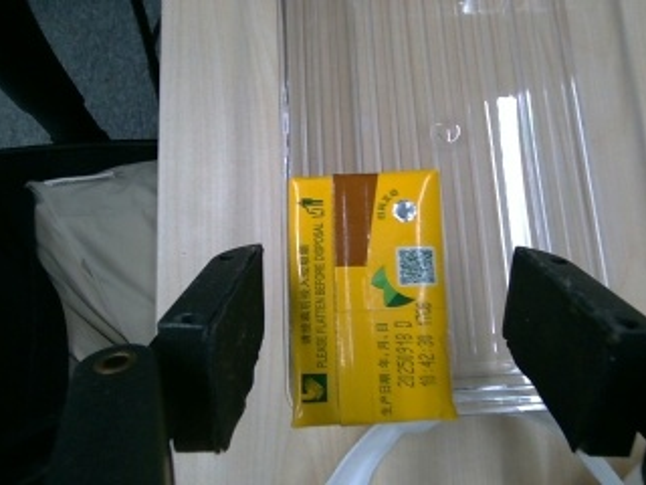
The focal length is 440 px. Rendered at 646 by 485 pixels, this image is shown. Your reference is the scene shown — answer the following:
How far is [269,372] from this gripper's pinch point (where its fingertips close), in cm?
12.3

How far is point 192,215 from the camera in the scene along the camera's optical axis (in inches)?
9.17

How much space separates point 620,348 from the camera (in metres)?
0.064

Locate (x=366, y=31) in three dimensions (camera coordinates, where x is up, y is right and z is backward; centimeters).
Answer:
(12.1, 2.5, -25.0)

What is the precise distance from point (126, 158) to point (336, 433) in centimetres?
34.4

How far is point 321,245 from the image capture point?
0.366 feet

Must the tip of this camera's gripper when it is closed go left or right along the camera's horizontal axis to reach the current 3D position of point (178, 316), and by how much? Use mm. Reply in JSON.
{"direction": "left", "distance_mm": 37}

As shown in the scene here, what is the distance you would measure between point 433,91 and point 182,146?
0.461ft

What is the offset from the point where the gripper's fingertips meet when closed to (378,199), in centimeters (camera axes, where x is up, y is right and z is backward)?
(2.0, 0.1, -0.1)

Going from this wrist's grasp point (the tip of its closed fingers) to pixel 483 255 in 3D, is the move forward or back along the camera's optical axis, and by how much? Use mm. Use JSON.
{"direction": "forward", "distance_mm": 110}

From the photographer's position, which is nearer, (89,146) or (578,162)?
(578,162)

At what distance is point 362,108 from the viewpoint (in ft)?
0.791

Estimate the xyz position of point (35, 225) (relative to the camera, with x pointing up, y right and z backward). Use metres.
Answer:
(0.013, -0.209, -0.326)

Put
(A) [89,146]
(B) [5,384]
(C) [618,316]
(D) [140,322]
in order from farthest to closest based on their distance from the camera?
1. (A) [89,146]
2. (D) [140,322]
3. (B) [5,384]
4. (C) [618,316]

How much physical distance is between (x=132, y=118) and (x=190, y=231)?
0.812 m

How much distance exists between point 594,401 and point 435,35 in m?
0.231

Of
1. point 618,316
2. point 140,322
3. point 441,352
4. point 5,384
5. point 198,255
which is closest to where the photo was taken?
point 618,316

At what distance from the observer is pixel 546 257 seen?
91mm

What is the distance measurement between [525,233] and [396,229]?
141 mm

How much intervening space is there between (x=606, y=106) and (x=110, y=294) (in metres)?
0.335

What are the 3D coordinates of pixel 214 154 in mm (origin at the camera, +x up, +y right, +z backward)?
(47, -58, -239)

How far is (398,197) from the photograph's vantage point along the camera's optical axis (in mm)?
113

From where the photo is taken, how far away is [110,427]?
0.055 m

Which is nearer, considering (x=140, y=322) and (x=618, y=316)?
(x=618, y=316)

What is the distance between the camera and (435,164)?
0.233 m

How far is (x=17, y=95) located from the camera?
1.356 feet

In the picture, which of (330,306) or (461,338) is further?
(461,338)
